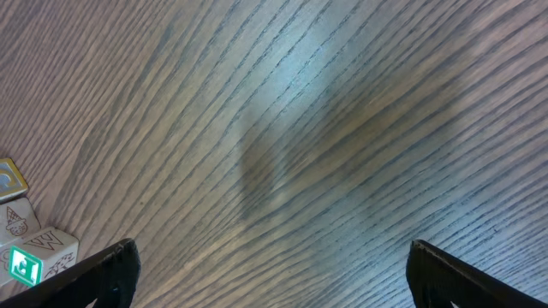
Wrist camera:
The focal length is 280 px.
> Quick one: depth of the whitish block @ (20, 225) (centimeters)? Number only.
22.7
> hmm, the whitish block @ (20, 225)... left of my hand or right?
left
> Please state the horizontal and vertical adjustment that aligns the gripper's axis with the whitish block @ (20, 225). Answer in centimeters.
left by 20.8, down by 7.7
